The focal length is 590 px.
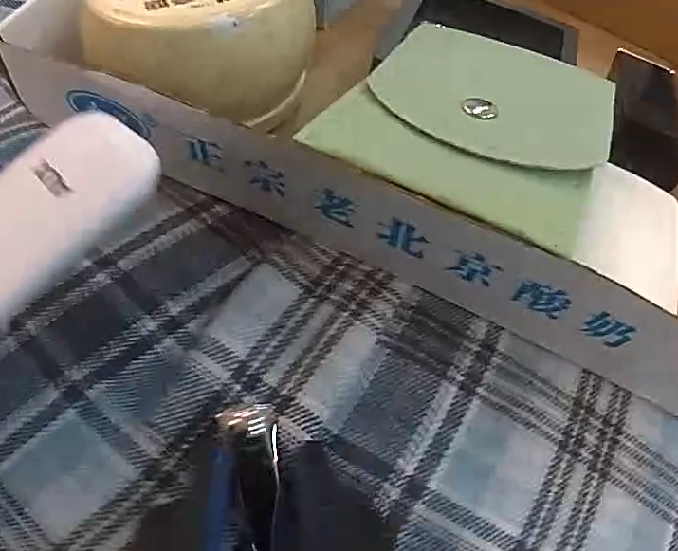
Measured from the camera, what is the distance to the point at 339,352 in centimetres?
14.2

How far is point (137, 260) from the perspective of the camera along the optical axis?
154mm

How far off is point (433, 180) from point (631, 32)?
0.181 meters

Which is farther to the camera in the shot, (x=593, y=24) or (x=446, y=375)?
(x=593, y=24)

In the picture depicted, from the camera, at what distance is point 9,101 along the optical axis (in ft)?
0.628

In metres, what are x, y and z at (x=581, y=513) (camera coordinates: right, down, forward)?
(0.062, 0.057, 0.126)

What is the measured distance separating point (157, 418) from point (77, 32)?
139mm

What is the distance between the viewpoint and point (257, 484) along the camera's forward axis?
0.377ft

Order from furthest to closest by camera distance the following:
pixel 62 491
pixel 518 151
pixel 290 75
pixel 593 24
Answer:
pixel 593 24, pixel 290 75, pixel 518 151, pixel 62 491

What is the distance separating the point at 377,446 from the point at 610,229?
0.085 metres

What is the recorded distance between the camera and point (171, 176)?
16.3cm

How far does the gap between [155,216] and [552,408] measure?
122mm

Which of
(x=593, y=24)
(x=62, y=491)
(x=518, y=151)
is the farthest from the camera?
(x=593, y=24)

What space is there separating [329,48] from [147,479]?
162 millimetres

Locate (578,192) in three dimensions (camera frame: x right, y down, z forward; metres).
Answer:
(0.059, -0.020, 0.133)

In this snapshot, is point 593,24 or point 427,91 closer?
point 427,91

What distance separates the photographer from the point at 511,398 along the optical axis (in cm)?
14.2

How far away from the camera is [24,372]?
130mm

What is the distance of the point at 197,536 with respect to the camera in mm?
83

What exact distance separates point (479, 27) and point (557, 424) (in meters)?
0.152

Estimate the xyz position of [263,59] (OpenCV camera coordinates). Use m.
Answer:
(-0.019, -0.057, 0.146)

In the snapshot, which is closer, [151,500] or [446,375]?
[151,500]

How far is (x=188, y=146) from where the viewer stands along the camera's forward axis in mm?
147
